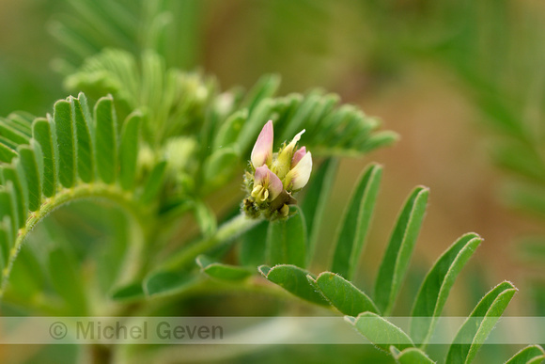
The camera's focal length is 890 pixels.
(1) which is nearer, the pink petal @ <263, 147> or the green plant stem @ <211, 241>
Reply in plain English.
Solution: Pretty sure it's the pink petal.
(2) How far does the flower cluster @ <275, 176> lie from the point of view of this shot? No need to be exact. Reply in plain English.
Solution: It's about 10cm away.
